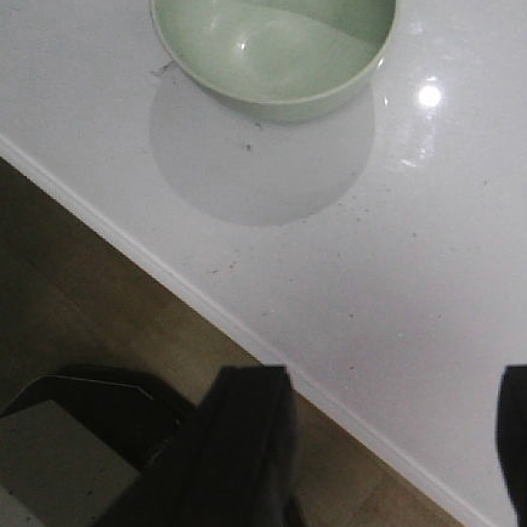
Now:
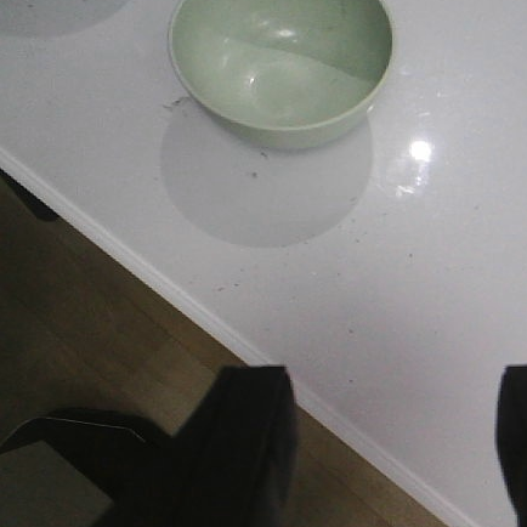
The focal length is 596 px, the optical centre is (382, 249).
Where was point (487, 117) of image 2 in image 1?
[498, 82]
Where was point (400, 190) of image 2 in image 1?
[403, 163]
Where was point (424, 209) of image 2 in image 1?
[429, 184]
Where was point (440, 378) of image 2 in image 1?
[444, 364]
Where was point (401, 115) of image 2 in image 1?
[405, 81]
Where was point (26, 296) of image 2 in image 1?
[30, 254]
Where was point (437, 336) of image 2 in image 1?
[442, 321]
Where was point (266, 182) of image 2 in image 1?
[261, 156]
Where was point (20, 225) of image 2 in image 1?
[20, 181]
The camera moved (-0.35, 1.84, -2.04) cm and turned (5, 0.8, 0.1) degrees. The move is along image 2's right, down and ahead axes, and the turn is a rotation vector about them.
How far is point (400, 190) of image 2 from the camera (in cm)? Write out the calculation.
In image 1: (403, 163)
Lens distortion: small
Without the rotation = (403, 163) rotated by (-5, -0.8, -0.1) degrees = (394, 216)
Shift in y = 216 - 190 = 26 px
Pixels from centre = 216 - 249 = -33 px
Depth = (focal length * move down - pixels from centre * move ahead) / shift = (596 * 1.84 - (-33) * (-2.04)) / 26 = (1096.64 - 67.32) / 26 = 1029.32 / 26 = 39.6 cm
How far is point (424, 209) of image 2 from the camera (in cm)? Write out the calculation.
In image 1: (429, 184)
Lens distortion: small
Without the rotation = (429, 184) rotated by (-5, -0.8, -0.1) degrees = (420, 236)
Shift in y = 236 - 209 = 27 px
Pixels from centre = 236 - 249 = -13 px
Depth = (focal length * move down - pixels from centre * move ahead) / shift = (596 * 1.84 - (-13) * (-2.04)) / 27 = (1096.64 - 26.52) / 27 = 1070.12 / 27 = 39.6 cm
